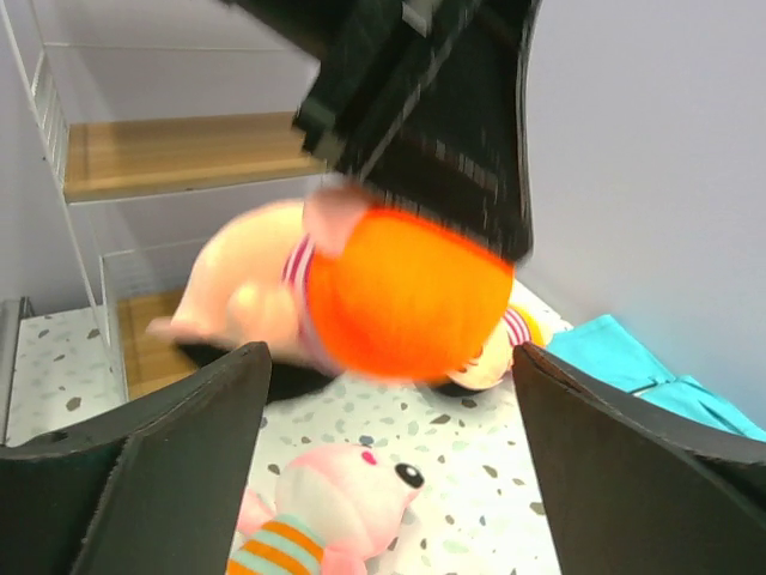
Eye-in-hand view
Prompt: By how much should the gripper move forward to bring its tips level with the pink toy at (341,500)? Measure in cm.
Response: 2.6 cm.

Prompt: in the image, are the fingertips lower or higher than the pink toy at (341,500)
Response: Higher.

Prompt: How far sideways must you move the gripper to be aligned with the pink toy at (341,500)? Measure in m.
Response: Left: 0.037 m.

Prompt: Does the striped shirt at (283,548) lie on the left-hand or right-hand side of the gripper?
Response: Left.

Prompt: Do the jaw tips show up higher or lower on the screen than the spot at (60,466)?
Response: Higher.

